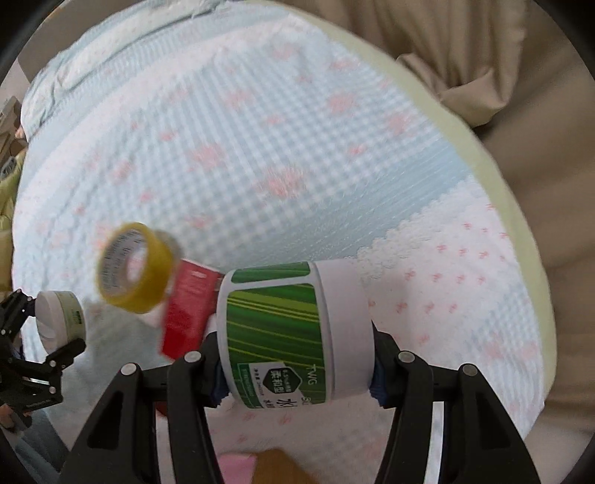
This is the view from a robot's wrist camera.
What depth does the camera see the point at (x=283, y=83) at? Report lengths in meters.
0.263 m
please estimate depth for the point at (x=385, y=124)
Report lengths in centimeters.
25.3 cm
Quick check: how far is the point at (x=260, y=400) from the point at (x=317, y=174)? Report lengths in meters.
0.216 m
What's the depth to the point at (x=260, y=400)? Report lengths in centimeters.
7.8 cm
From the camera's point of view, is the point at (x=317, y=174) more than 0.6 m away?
no
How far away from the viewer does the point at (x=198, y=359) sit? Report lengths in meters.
0.075 m
